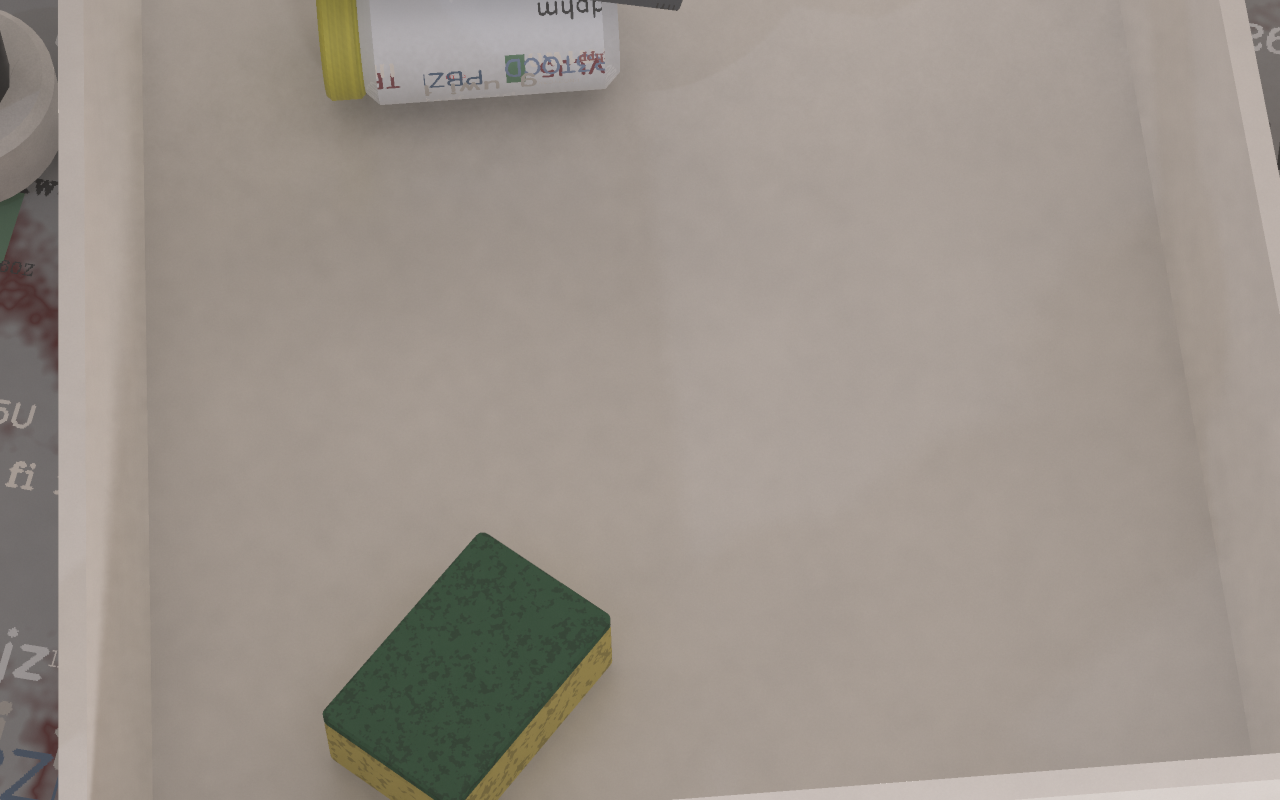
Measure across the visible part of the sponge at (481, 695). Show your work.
Real size ~ 6.5 cm
Endpoints: (397, 625), (541, 746)
Size in pixels = sqrt((541 - 397)**2 + (746 - 625)**2) = 188 px
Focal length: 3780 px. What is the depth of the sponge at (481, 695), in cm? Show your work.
Depth = focal length * real size / size in pixels = 3780 * 6.5 / 188 = 130.7 cm
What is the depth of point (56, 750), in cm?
132.8
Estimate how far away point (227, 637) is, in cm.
134.6
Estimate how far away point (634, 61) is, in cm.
147.1
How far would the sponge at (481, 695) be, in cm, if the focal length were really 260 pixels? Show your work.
Depth = focal length * real size / size in pixels = 260 * 6.5 / 188 = 9.0 cm
